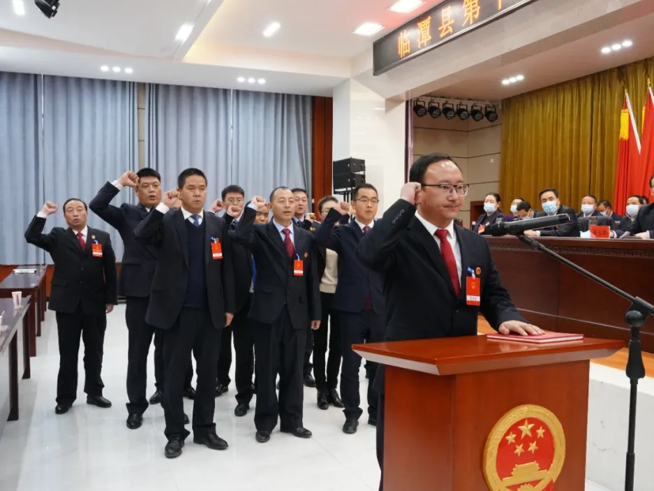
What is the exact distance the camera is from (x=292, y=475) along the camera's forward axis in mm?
2765

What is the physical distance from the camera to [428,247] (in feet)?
5.75

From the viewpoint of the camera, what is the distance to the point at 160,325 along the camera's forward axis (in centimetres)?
291

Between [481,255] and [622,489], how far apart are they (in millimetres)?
1524

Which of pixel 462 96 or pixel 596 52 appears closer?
pixel 596 52

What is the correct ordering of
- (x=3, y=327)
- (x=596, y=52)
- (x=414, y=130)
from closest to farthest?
(x=3, y=327) < (x=596, y=52) < (x=414, y=130)

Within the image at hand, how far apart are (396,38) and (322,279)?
4260 millimetres

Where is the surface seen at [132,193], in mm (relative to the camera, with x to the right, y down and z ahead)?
(-3002, -797, 9243)

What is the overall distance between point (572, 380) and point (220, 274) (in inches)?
80.5

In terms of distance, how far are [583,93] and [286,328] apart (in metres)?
7.99

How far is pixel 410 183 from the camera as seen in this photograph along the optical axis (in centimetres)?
168

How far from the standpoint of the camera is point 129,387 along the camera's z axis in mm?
3500

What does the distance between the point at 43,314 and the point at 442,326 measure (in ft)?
23.4

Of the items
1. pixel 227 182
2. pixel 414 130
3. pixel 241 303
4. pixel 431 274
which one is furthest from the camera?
pixel 414 130

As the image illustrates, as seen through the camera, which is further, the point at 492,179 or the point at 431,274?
the point at 492,179

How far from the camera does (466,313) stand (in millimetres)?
1764

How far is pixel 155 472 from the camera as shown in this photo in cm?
279

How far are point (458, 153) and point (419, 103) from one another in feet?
5.62

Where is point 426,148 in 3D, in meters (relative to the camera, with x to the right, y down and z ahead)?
(1.95, -1.90, 11.65)

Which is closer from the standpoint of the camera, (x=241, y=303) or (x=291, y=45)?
(x=241, y=303)

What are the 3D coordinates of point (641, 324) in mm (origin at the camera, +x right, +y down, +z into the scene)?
(853, 214, 1597)

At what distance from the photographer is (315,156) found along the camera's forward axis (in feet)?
33.4

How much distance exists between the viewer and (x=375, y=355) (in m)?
1.40
